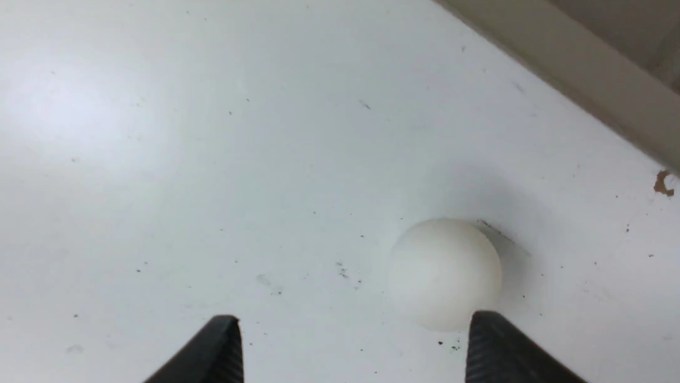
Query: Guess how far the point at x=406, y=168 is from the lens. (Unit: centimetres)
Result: Approx. 22.0 cm
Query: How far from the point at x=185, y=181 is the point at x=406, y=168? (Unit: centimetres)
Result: Approx. 8.6 cm
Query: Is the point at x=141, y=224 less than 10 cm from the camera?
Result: Nope
